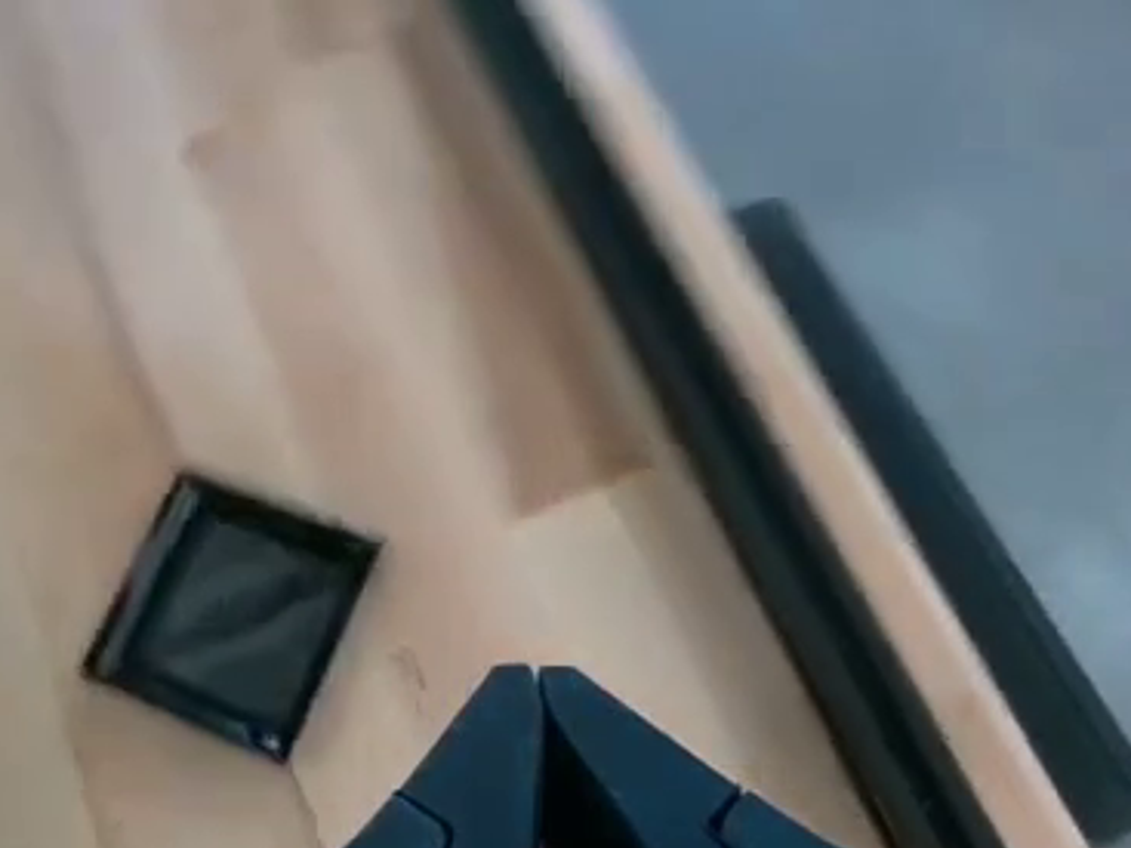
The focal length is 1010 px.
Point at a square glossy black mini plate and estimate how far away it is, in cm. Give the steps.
Pixel: (235, 599)
Opposite edges: (183, 716), (275, 507)
Apparent size = sqrt((275 - 183)^2 + (716 - 507)^2) = 228 px
Physical size ≈ 6.0 cm
Depth = focal length * physical size / apparent size = 1010 * 6.0 / 228 = 26.6 cm
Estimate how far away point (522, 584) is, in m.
0.269
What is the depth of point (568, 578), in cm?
26.8
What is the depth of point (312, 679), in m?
0.260
